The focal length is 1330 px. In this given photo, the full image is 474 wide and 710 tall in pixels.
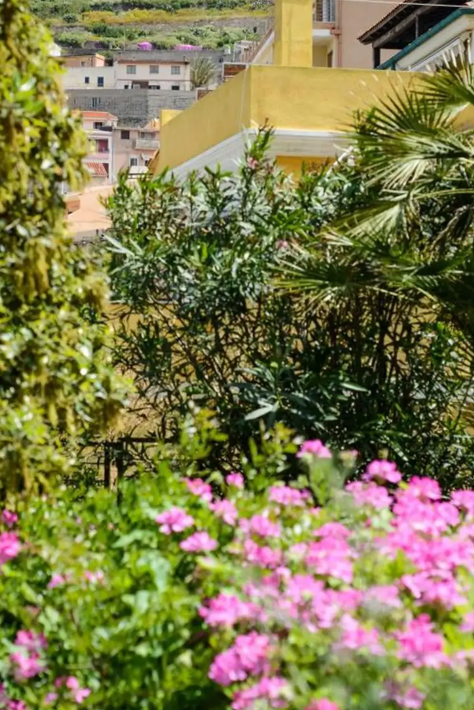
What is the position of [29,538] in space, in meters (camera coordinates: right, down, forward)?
(-0.67, 0.59, 4.32)

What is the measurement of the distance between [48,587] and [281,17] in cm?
1972

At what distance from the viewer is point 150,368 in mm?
8951

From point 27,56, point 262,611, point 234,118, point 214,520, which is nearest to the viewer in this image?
point 262,611

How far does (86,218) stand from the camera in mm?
43428

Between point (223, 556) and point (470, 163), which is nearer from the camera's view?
point (223, 556)

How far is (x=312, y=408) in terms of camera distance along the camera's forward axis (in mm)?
8247

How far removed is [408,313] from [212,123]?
37.9 ft

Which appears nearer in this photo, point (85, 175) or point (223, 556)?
point (223, 556)

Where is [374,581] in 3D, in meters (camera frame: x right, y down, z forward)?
(0.38, 0.62, 3.70)

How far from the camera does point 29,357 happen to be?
4923 millimetres

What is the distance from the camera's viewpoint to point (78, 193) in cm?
509

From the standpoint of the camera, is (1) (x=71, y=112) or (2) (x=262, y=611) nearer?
(2) (x=262, y=611)

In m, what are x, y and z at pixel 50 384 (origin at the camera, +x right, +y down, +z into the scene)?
(-0.69, 0.11, 4.94)

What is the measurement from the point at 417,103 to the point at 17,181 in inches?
166

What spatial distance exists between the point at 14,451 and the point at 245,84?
14.1 meters

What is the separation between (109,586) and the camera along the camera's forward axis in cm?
380

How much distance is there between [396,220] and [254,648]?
539 cm

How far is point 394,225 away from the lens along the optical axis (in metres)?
8.33

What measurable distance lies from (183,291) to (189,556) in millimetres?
4840

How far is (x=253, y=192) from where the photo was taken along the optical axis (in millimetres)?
8906

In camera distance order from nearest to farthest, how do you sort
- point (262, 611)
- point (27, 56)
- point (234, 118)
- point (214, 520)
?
point (262, 611), point (214, 520), point (27, 56), point (234, 118)

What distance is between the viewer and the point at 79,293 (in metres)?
5.20
